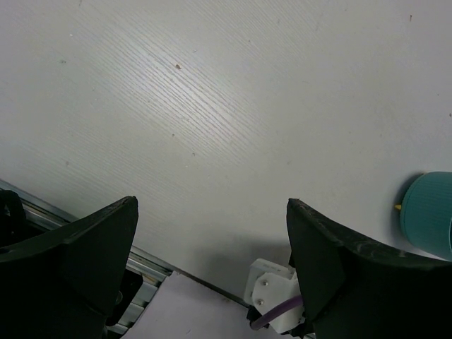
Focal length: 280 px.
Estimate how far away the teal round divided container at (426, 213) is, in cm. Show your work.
True span ≈ 13.0 cm
Edge pixels: (426, 174), (426, 251)
Apparent span = 251 - 174 = 77 px
Distance from the camera = focal length · true span / apparent span = 280 · 13.0 / 77 = 47.3 cm
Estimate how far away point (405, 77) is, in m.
0.47
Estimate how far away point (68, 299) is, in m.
0.08
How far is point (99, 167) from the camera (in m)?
0.31
